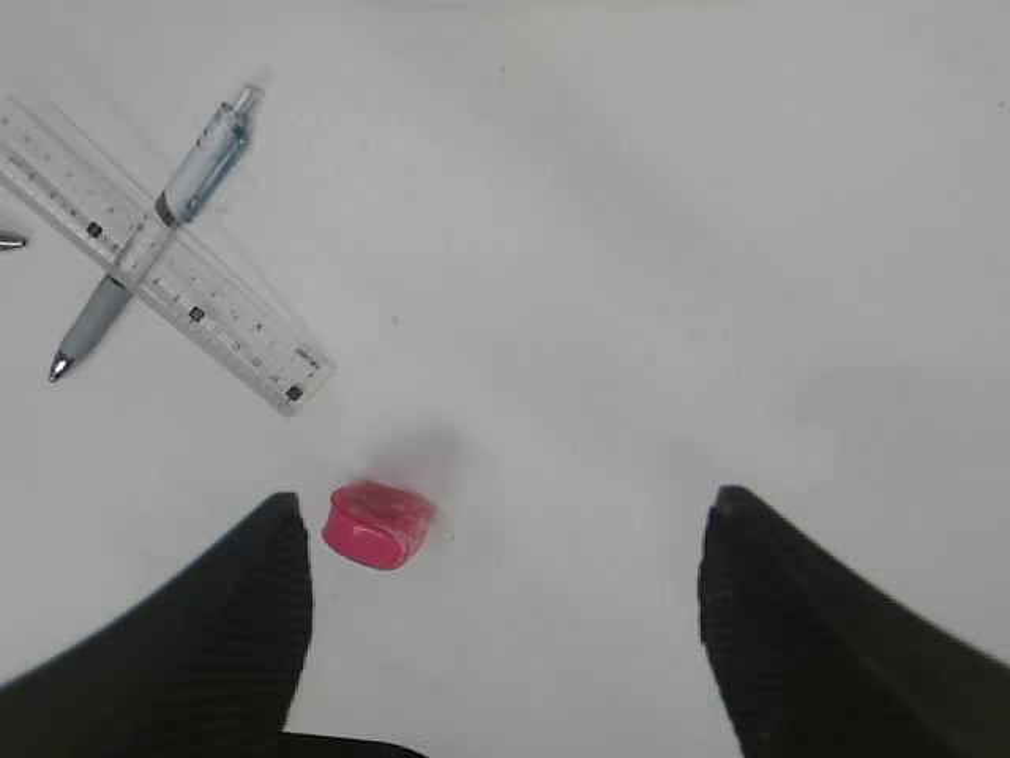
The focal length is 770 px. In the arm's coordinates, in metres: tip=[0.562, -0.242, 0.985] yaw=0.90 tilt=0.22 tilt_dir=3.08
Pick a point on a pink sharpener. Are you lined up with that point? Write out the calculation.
Pink sharpener: at (376, 526)
Going straight down, the gripper lands at: (551, 293)
Offset right in the image ≈ -0.063 m
Offset up in the image ≈ -0.085 m
Image right, in the arm's axes = (cos(yaw), sin(yaw)) = (cos(0.90), sin(0.90)) = (0.622, 0.783)
Image up, in the arm's axes = (-sin(yaw), cos(yaw)) = (-0.783, 0.622)
Move = offset right * image right + offset up * image up = -0.063 * (0.622, 0.783) + (-0.085) * (-0.783, 0.622) = (0.027, -0.102) m
New position = tip + move = (0.562, -0.242) + (0.027, -0.102) = (0.589, -0.344) m
Length of the move = sqrt(0.027^2 + (-0.102)^2) = 0.106 m
Lined up (within 0.02 m)? 0.106 >= 0.02, so no
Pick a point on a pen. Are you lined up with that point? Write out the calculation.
Pen: at (201, 168)
Going straight down, the gripper lands at: (551, 293)
Offset right in the image ≈ -0.138 m
Offset up in the image ≈ 0.047 m
Image right, in the arm's axes = (cos(yaw), sin(yaw)) = (cos(0.90), sin(0.90)) = (0.622, 0.783)
Image up, in the arm's axes = (-sin(yaw), cos(yaw)) = (-0.783, 0.622)
Move = offset right * image right + offset up * image up = -0.138 * (0.622, 0.783) + 0.047 * (-0.783, 0.622) = (-0.123, -0.079) m
New position = tip + move = (0.562, -0.242) + (-0.123, -0.079) = (0.439, -0.321) m
Length of the move = sqrt((-0.123)^2 + (-0.079)^2) = 0.146 m
Lined up (within 0.02 m)? 0.146 >= 0.02, so no
